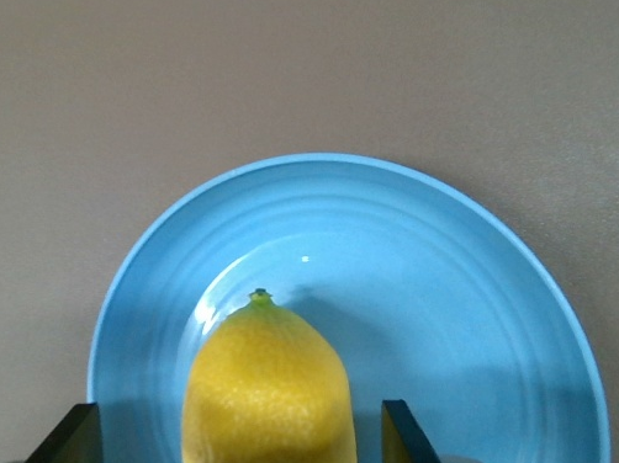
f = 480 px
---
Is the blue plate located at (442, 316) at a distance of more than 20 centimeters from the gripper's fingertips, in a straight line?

Nope.

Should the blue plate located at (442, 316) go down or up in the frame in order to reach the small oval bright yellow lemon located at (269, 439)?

down

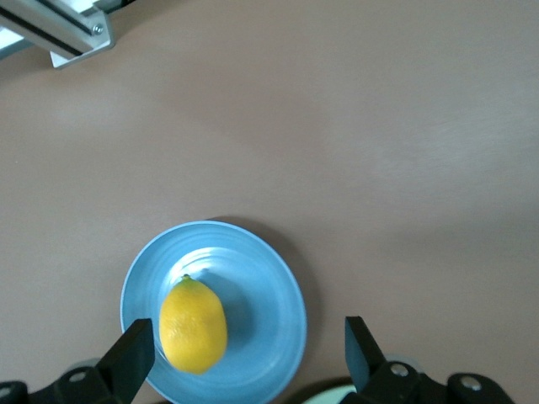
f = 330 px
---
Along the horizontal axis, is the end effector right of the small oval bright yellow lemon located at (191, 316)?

Yep.

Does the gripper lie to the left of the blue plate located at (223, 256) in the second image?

Nope.

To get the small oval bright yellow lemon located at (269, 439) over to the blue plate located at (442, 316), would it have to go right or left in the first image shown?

right

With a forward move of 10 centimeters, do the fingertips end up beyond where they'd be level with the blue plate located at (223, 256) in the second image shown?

Nope.

